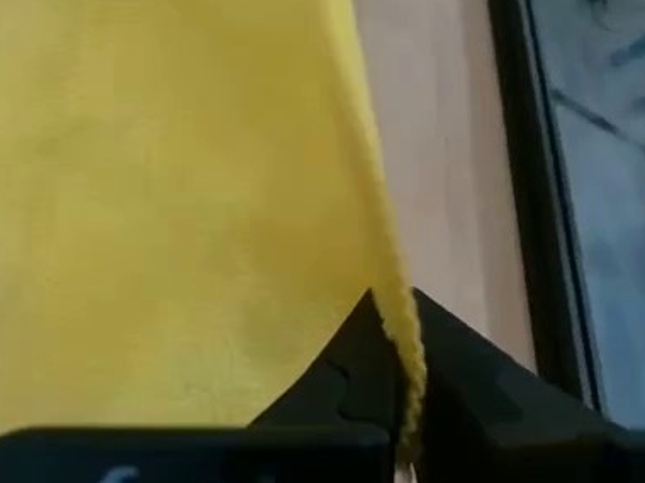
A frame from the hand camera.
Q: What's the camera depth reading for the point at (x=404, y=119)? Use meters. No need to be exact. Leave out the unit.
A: 0.23
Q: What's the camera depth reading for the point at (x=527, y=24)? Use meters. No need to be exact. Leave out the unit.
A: 0.31
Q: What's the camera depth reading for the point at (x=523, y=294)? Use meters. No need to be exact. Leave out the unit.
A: 0.25
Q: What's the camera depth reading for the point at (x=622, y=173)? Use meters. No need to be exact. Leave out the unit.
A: 2.49
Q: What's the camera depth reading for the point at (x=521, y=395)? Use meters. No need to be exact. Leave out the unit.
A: 0.06
